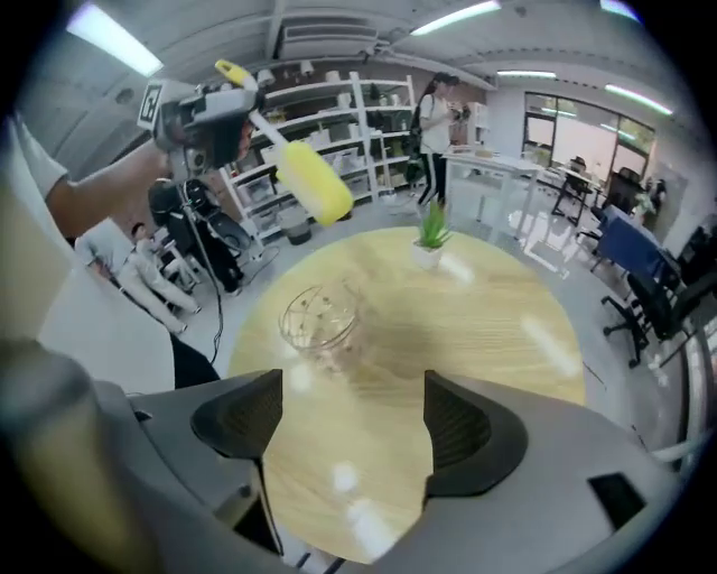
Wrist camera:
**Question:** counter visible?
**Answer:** Yes.

